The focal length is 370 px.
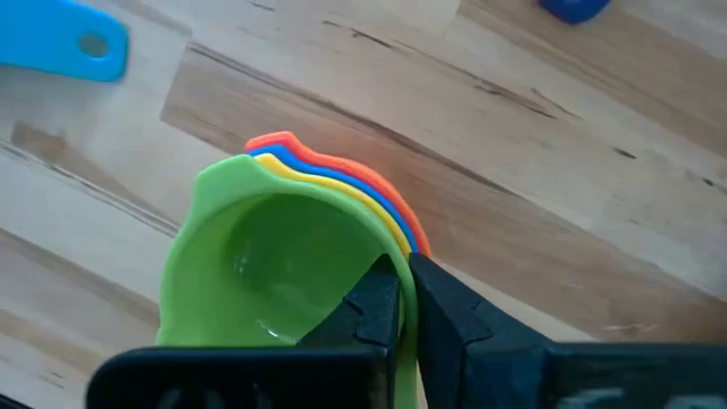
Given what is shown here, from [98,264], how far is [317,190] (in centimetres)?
15.8

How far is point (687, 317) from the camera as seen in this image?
17.6cm

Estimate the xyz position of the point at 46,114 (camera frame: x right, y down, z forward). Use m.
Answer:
(-0.156, -0.044, 0.174)

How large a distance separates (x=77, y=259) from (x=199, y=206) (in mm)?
142

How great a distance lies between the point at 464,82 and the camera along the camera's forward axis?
16.2cm

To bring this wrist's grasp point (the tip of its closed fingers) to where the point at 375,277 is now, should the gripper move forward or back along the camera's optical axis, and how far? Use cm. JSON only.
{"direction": "back", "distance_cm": 2.3}

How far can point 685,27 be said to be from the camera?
15.3 centimetres

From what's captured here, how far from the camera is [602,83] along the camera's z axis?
0.520 feet

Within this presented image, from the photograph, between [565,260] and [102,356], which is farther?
[102,356]

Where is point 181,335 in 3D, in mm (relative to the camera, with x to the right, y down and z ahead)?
(-54, 37, 103)

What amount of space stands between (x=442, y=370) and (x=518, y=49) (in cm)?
14.1

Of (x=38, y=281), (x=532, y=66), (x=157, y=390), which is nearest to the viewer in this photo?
(x=157, y=390)

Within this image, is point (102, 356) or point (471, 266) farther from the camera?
point (102, 356)

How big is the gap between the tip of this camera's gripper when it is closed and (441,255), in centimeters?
7.2

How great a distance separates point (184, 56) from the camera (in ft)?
0.544

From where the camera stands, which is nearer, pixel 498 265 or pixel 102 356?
pixel 498 265

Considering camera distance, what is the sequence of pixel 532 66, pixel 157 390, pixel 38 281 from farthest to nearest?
pixel 38 281 → pixel 532 66 → pixel 157 390

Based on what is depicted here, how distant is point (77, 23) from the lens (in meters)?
0.155

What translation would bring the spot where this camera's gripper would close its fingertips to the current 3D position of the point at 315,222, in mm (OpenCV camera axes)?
(-29, -13, 14)

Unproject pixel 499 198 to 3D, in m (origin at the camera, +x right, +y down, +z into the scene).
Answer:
(0.060, -0.003, 0.170)

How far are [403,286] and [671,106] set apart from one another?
0.154 m

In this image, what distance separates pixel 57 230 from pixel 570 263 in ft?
0.839

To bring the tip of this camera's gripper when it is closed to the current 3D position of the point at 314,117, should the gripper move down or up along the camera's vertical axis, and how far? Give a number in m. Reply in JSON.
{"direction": "up", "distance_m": 0.059}

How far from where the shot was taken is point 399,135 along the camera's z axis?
0.168m

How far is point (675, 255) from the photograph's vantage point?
171 millimetres

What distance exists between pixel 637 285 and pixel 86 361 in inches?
11.35

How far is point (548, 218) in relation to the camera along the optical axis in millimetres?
171
